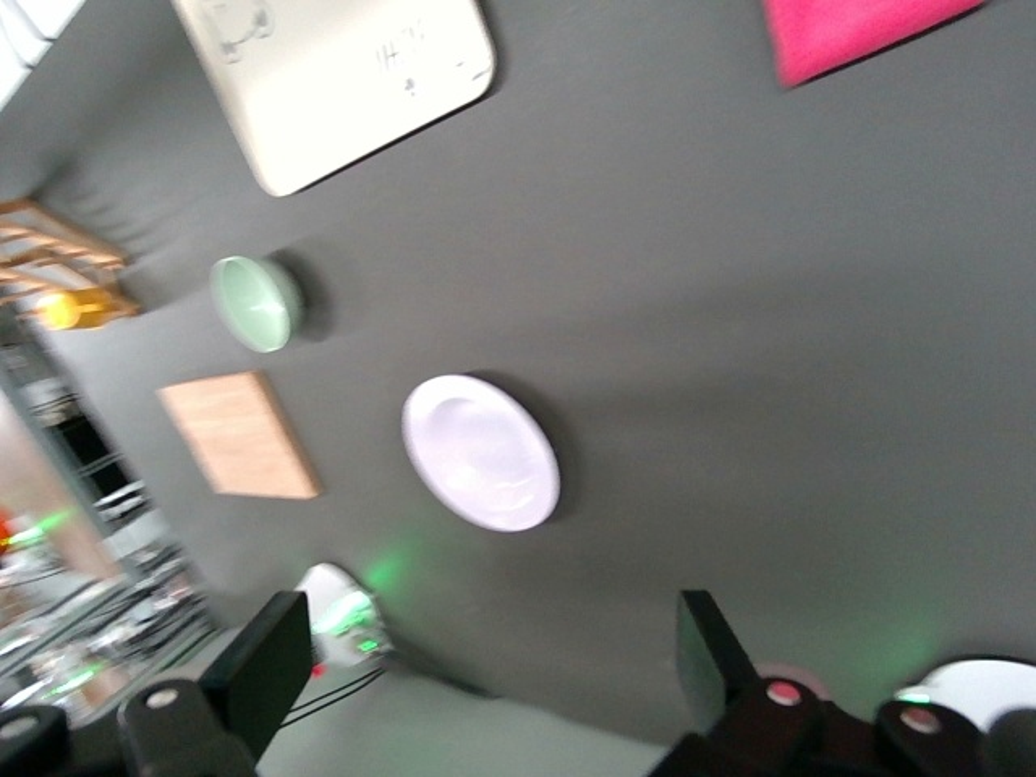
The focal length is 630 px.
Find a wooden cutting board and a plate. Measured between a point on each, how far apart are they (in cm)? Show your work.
Wooden cutting board: pixel (229, 420), depth ≈ 112.1 cm
Plate: pixel (479, 452), depth ≈ 79.2 cm
Difference in the image plane ≈ 47.5 cm
Depth difference = 112.1 - 79.2 = 32.9 cm
Straight-line distance = sqrt(difference in the image plane^2 + depth difference^2) = sqrt(47.5^2 + 32.9^2) = 57.8 cm
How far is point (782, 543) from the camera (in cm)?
62.2
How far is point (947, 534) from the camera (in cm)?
52.9
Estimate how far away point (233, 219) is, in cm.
86.1
